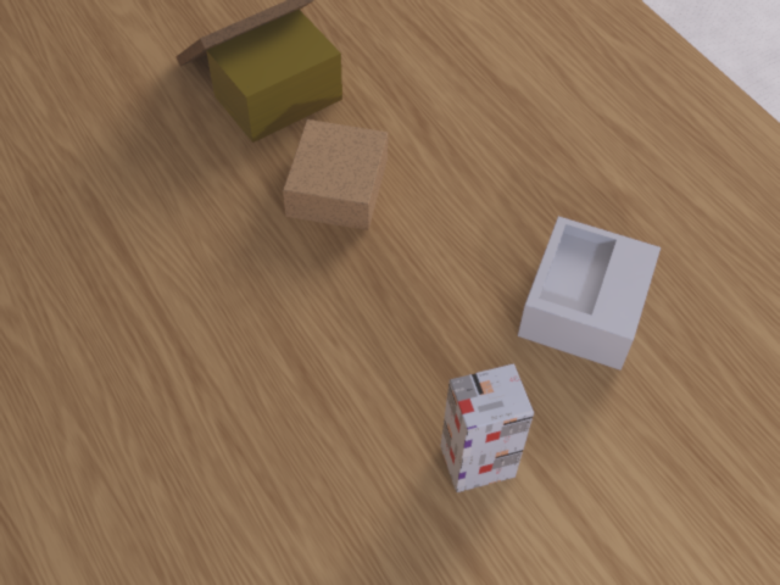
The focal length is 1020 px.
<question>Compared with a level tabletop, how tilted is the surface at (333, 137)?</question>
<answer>0 degrees</answer>
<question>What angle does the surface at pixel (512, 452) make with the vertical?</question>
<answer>0 degrees</answer>
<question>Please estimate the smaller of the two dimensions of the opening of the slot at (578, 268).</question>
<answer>4.7 cm</answer>
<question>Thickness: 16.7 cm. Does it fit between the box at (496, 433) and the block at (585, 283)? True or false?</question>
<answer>false</answer>
